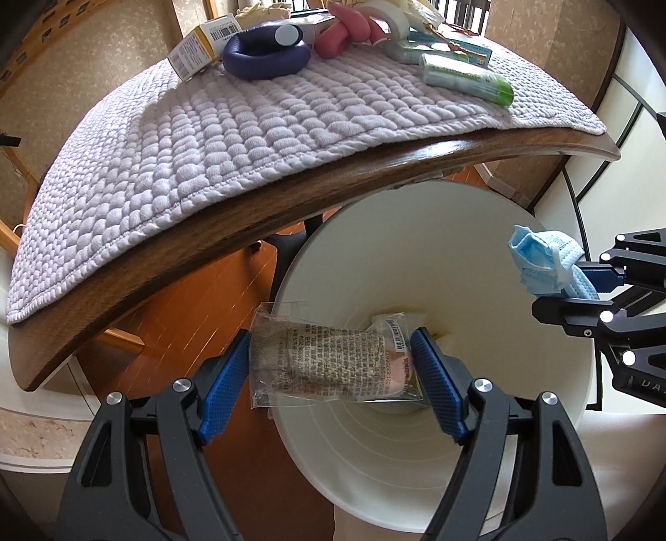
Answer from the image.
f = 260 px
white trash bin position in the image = column 333, row 466
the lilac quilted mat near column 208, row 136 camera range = 4.1 inches
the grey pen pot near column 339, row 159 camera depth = Not visible
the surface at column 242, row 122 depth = 4.2 inches
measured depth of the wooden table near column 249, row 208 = 3.5 inches
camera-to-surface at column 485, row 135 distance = 4.2 inches
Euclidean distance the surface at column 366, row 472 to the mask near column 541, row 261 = 7.4 inches
